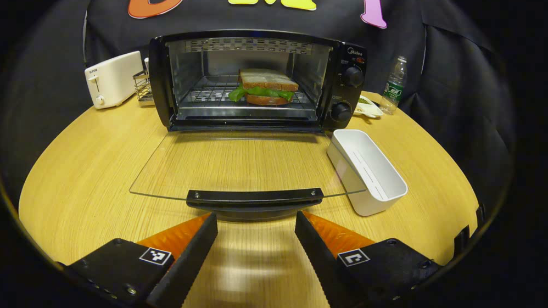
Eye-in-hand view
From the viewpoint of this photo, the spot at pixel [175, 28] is 39.4 centimeters away.
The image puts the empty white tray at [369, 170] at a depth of 24.4 centimeters.
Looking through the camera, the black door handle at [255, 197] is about 16.9 centimeters away.
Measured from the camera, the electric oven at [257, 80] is 26.2 centimeters away.
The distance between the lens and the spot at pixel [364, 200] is 17.7 centimeters.
